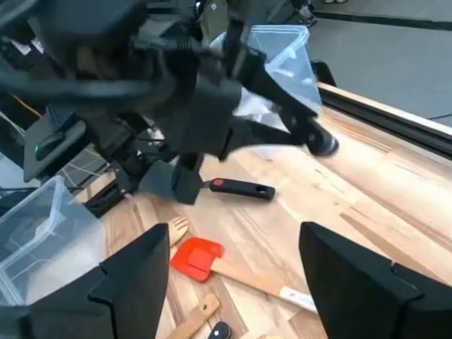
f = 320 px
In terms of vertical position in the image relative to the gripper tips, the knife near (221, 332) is further down.
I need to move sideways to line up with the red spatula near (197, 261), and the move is 28 mm to the left.
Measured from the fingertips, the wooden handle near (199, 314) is 363 mm away.
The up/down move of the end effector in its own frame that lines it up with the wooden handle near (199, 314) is 267 mm down.
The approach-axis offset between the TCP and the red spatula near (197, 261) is 322 mm.
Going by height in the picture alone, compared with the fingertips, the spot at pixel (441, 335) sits lower.
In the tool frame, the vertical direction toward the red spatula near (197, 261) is down.
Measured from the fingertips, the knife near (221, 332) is 327 mm away.
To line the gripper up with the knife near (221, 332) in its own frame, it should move 4 mm to the right and 256 mm down.
